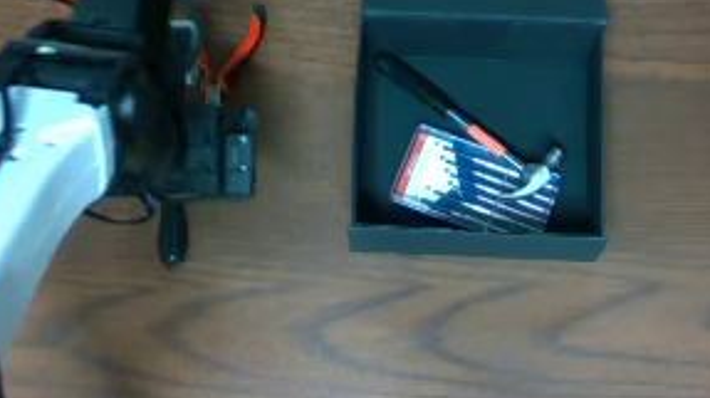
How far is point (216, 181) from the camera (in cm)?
77.3
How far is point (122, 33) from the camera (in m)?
0.668
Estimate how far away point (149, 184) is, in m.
0.760
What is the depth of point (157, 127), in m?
0.710
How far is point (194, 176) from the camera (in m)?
0.775
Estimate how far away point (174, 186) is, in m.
0.774
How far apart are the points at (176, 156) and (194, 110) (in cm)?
4.1
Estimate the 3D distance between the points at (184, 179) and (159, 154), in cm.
5.1
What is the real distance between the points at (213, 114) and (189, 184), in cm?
5.1
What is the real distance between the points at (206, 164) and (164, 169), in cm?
3.5
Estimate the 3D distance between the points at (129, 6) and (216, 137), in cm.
13.6
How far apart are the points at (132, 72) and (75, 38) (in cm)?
6.7
